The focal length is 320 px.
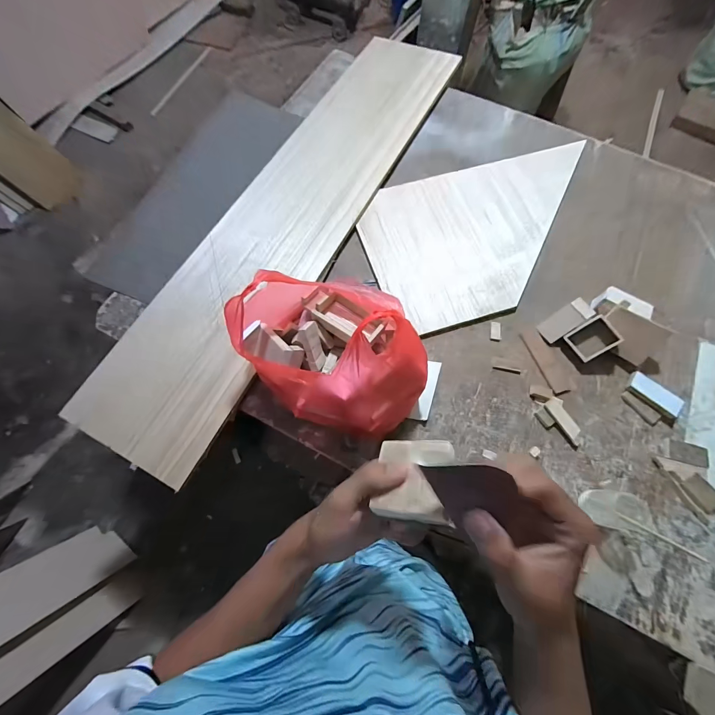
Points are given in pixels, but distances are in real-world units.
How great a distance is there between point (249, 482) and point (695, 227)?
5.754ft

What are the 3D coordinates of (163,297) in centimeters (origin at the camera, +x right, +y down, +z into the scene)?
(-44.8, -13.8, 74.9)

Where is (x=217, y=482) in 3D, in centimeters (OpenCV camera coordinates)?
(-59.4, 53.2, 137.5)

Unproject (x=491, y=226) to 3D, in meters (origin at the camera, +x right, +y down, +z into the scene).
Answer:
(0.352, -0.345, 0.851)

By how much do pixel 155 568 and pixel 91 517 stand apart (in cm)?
37.5

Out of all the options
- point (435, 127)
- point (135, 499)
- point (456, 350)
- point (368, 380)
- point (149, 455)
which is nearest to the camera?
point (368, 380)

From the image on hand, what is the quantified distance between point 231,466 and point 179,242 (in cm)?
92.2

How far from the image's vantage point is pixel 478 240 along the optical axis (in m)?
0.837

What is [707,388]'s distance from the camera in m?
0.739

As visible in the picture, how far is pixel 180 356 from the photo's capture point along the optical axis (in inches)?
27.73

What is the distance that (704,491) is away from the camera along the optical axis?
0.628 metres

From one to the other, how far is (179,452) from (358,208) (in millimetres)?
716

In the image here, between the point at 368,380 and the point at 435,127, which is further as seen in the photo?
the point at 435,127

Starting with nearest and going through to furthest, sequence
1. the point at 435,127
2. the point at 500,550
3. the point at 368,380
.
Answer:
1. the point at 500,550
2. the point at 368,380
3. the point at 435,127

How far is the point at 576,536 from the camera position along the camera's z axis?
22.3cm

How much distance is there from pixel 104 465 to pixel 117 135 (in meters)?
1.954

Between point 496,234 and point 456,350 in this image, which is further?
point 496,234

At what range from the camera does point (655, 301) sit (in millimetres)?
807

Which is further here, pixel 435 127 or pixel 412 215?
pixel 435 127

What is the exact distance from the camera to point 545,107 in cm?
165.8

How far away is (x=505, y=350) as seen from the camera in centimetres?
75.5

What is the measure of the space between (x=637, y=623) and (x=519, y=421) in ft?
1.262

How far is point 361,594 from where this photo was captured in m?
0.381
